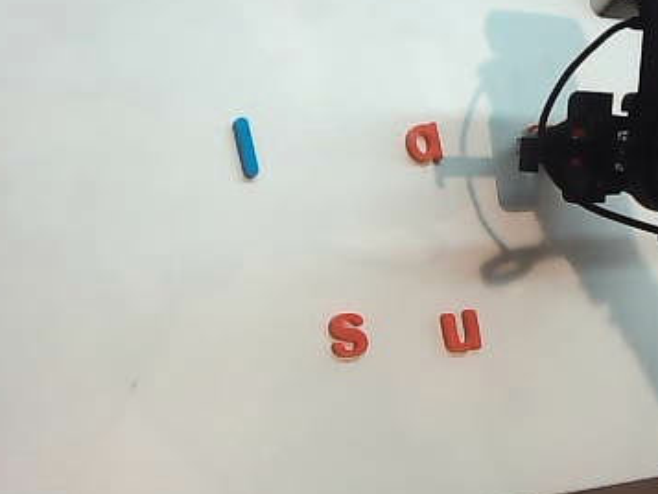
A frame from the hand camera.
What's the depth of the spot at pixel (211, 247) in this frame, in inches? The camera is separated from the spot at pixel (211, 247) by 16.9in.
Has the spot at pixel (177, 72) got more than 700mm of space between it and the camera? Nope
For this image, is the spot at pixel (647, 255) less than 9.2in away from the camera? Nope
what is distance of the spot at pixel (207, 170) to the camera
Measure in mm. From the viewpoint of this photo, the spot at pixel (207, 170) is 436mm away.
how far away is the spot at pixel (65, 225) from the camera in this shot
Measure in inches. The distance from the camera to the spot at pixel (65, 225) is 15.9in.
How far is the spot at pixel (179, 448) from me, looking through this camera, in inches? Seen from the camera, the spot at pixel (179, 448) lies at a depth of 15.9in.
